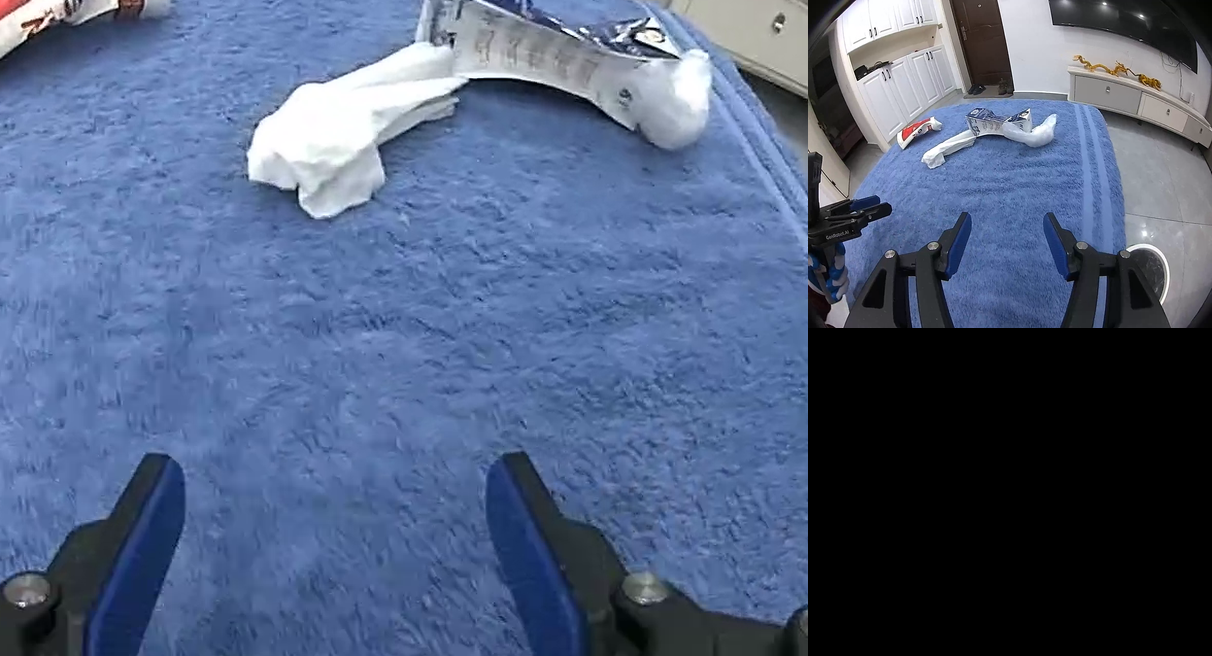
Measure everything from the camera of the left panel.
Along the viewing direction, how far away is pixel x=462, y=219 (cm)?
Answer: 23.8
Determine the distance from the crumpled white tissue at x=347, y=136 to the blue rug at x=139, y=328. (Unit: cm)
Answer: 9.7
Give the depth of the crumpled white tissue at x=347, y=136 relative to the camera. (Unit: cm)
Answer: 21.5
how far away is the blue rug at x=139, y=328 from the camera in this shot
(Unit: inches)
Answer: 7.0
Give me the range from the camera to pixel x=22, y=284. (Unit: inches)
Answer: 6.8
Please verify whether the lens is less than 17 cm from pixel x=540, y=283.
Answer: no
